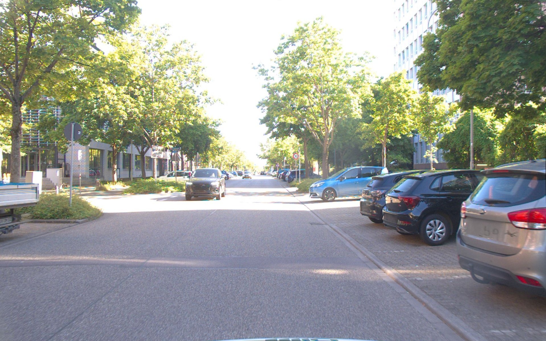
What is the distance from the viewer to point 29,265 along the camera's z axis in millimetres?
7795

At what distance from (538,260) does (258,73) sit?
30.3 m

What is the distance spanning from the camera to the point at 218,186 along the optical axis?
973 inches

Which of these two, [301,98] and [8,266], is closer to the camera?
[8,266]

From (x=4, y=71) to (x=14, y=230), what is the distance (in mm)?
11792

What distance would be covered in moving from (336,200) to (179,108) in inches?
602

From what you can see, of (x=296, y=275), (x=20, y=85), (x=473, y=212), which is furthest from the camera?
(x=20, y=85)

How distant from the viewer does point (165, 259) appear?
26.9ft

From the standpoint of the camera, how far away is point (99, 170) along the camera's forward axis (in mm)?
50802

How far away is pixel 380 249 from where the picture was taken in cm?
903

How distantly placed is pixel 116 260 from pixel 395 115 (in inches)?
1169

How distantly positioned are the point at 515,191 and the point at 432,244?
11.7 ft

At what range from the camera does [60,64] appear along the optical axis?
59.3 ft

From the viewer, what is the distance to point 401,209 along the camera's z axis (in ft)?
32.0

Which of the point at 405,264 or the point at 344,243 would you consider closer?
the point at 405,264

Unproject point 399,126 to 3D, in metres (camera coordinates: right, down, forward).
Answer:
(8.73, -2.83, 32.98)

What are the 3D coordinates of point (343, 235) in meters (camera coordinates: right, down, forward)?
(1.63, 1.60, 11.35)

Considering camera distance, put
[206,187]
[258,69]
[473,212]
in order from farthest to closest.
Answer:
1. [258,69]
2. [206,187]
3. [473,212]

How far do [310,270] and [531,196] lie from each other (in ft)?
11.7

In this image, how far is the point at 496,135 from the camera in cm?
3427

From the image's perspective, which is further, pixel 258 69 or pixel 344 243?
pixel 258 69

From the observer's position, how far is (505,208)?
198 inches

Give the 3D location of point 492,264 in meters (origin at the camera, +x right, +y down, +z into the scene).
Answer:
(2.39, 1.03, 5.12)
